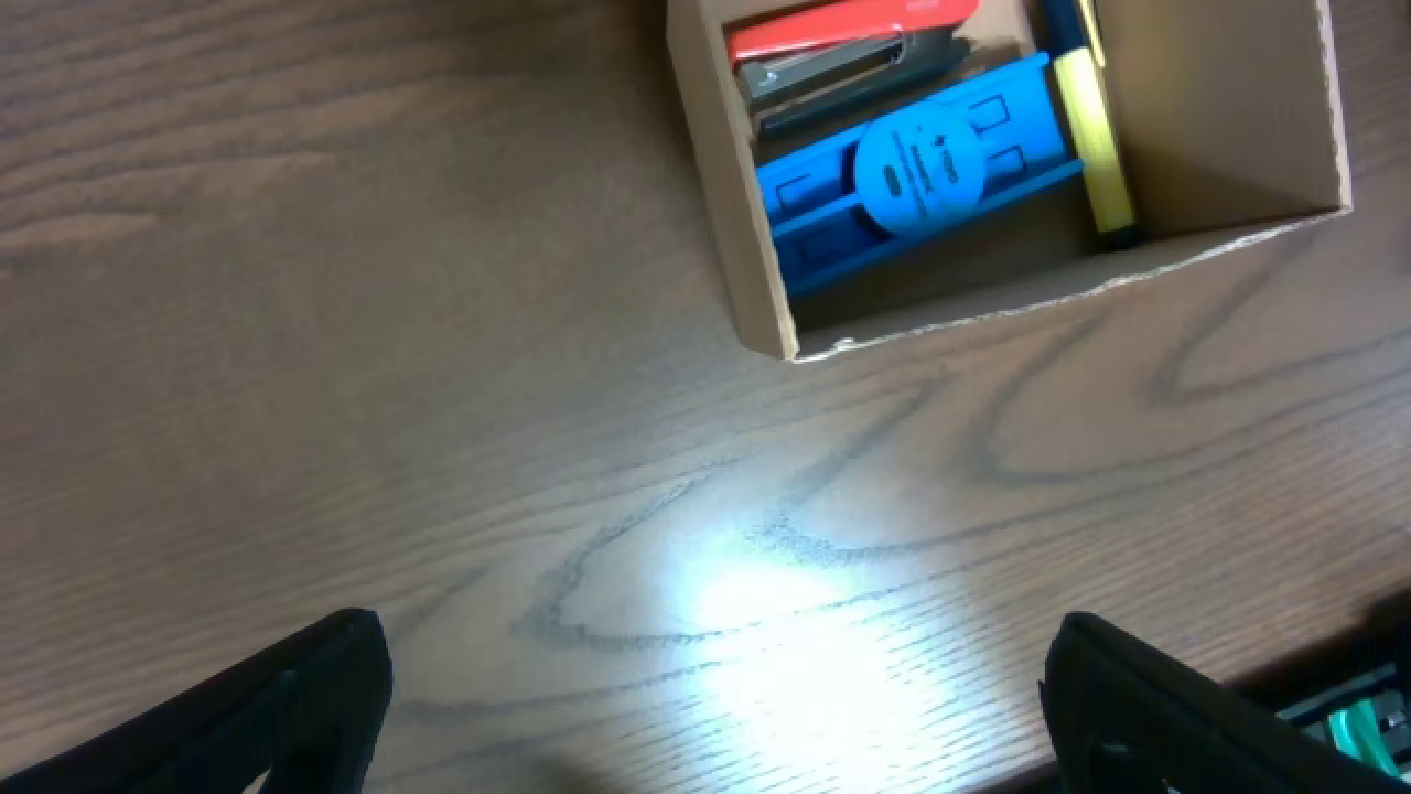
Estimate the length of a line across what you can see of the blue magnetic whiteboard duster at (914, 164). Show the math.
Physical span: about 4.9 cm
Edge pixels: (892, 112), (941, 228)
Span in the image = sqrt((941 - 892)^2 + (228 - 112)^2) = 126 px
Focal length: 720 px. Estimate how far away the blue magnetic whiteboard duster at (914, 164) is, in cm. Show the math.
Distance from the camera = focal length * physical span / span in the image = 720 * 4.9 / 126 = 28.0 cm
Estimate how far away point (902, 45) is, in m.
0.287
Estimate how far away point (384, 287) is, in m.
0.296
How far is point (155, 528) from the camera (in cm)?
29.8
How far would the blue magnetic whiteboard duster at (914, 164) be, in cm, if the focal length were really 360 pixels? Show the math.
Distance from the camera = focal length * physical span / span in the image = 360 * 4.9 / 126 = 14.0 cm
